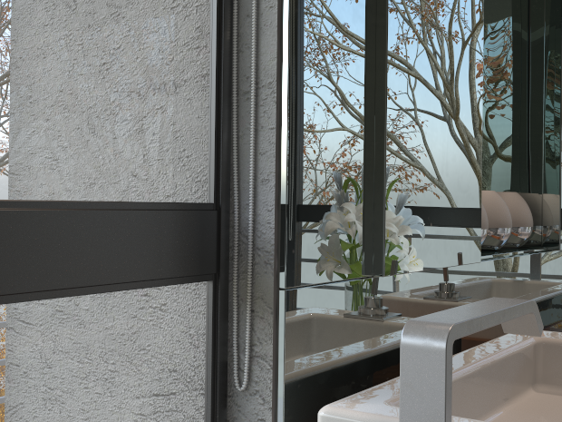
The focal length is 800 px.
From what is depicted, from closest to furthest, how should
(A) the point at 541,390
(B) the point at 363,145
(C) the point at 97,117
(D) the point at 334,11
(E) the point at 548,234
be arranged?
(D) the point at 334,11 < (B) the point at 363,145 < (A) the point at 541,390 < (E) the point at 548,234 < (C) the point at 97,117

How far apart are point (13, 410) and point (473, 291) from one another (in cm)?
427

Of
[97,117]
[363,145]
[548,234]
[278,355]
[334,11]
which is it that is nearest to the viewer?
[278,355]

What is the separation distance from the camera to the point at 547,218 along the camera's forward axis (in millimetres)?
1934

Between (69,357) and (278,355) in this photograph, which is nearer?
(278,355)

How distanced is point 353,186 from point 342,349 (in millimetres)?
218

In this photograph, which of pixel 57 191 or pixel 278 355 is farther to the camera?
pixel 57 191

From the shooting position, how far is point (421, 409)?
64 centimetres

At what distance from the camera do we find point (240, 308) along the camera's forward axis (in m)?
0.98

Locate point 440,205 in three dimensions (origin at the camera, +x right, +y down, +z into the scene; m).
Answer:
(0.26, -0.01, 1.30)

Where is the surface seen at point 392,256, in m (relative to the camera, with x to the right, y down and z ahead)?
(0.16, 0.06, 1.15)

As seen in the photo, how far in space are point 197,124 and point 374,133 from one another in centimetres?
412

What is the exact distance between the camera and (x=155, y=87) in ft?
17.5

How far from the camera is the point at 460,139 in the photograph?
4.48 feet

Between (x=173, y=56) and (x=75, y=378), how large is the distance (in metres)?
2.12

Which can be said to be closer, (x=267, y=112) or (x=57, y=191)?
(x=267, y=112)

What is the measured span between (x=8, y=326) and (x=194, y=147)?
1.64 meters

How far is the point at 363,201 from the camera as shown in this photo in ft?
3.66

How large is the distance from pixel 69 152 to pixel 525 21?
12.6 ft

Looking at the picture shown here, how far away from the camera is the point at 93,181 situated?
522 centimetres

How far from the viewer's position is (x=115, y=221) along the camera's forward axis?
2.72ft

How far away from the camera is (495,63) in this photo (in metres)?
2.00

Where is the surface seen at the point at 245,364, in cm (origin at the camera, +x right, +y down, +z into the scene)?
(-4, 18, 97)
